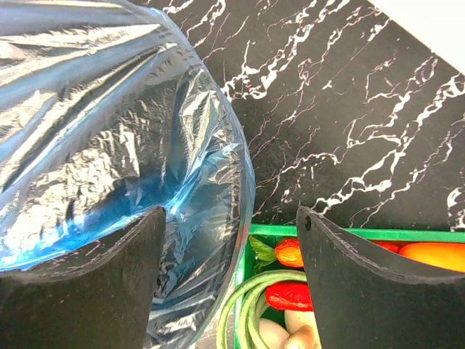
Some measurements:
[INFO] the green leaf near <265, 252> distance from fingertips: 233 millimeters
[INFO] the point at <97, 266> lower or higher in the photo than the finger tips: lower
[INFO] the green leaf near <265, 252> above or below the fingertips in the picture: below
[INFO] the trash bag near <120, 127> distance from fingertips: 73 millimeters
